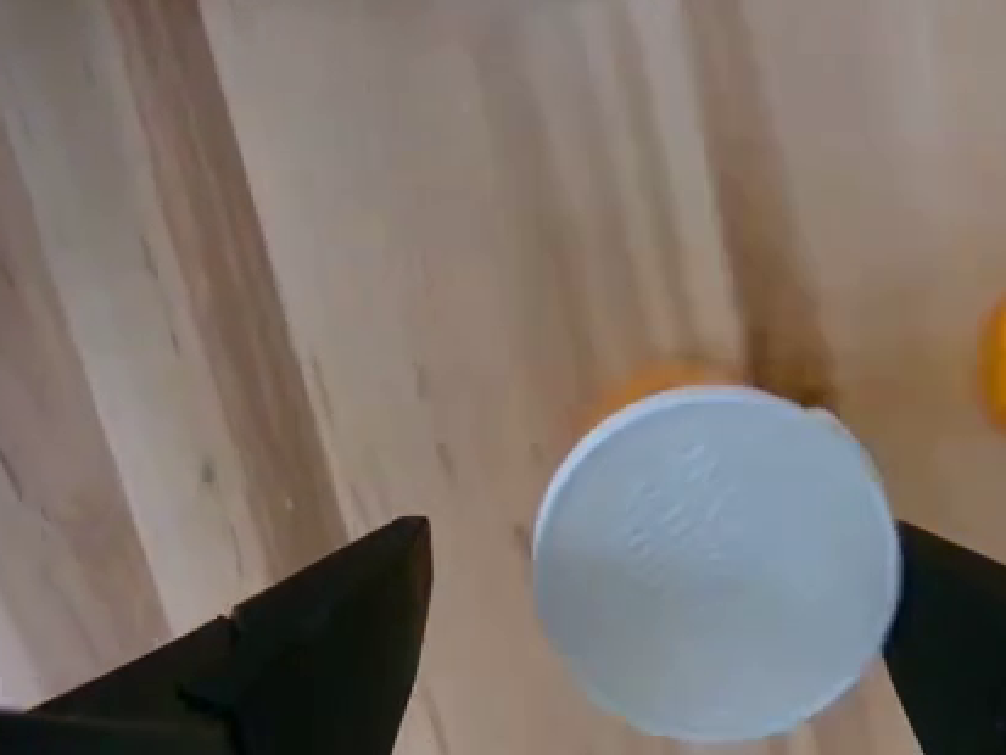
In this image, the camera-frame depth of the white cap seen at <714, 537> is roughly 3.4 in.
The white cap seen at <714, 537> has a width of 1.6 in.
